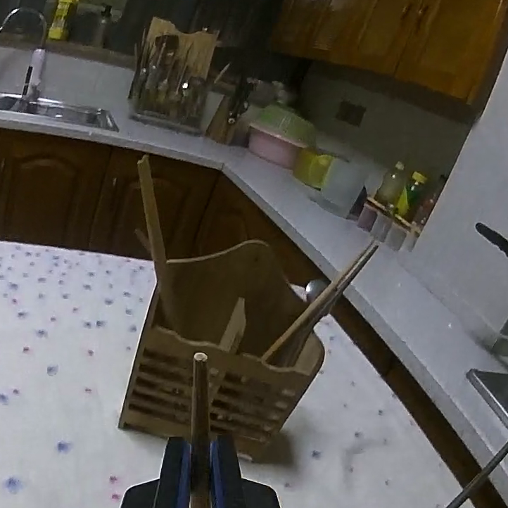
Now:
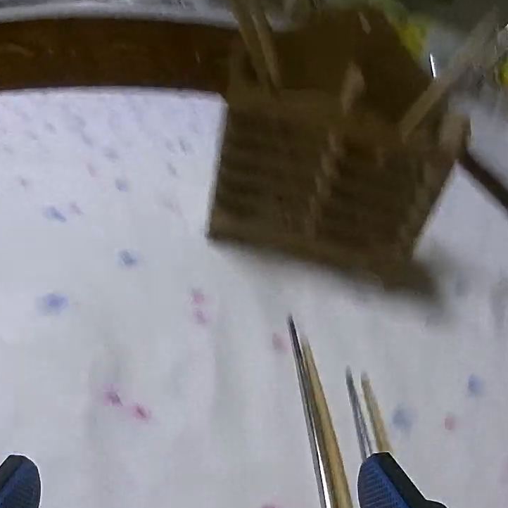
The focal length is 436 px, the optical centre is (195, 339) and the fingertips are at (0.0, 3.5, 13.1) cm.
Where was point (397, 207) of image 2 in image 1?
[262, 412]
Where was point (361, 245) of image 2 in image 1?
[235, 436]
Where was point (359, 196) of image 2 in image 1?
[234, 406]
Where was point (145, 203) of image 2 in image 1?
[71, 389]
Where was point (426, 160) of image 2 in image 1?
[284, 385]
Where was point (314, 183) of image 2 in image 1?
[201, 397]
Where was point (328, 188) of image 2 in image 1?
[212, 401]
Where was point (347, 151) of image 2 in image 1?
[227, 379]
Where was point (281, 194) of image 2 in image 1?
[177, 403]
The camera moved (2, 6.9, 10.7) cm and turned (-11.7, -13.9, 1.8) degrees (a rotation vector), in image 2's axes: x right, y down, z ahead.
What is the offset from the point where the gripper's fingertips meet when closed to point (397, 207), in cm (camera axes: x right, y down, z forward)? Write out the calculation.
Match in image 1: (262, 412)
Lens distortion: too large to triangulate
Depth ≈ 24.9 cm
Right of the camera ≈ 13.0 cm
Down from the camera ≈ -8.4 cm
From the fingertips = (right, down, depth) − fingertips = (13.0, -8.4, 24.9) − (0.0, 3.5, 13.1) = (13.0, -11.9, 11.8) cm
Between the fingers? no
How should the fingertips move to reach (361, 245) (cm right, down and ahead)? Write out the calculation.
Match in image 1: (235, 436)
Lens distortion: too large to triangulate
Depth ≈ 27.6 cm
Right of the camera ≈ 11.3 cm
Down from the camera ≈ -6.4 cm
From the fingertips = (right, down, depth) − fingertips = (11.3, -6.4, 27.6) − (0.0, 3.5, 13.1) = (11.3, -9.9, 14.5) cm
Between the fingers? no
